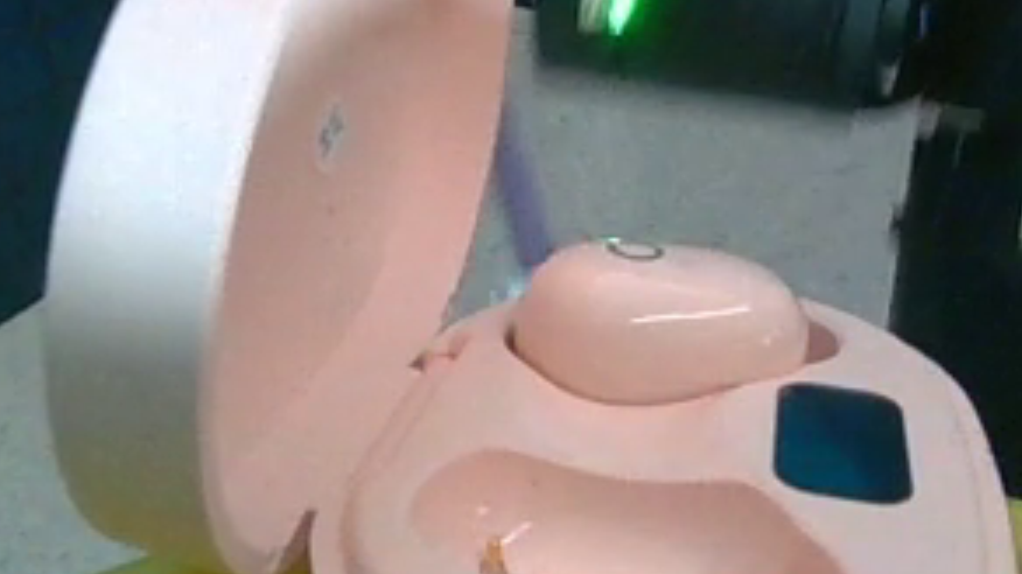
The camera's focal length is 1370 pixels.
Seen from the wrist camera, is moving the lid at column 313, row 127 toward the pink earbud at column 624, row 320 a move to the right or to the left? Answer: right
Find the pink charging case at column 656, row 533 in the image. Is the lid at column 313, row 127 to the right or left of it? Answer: left
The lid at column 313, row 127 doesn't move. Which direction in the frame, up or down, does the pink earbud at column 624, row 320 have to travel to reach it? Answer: up
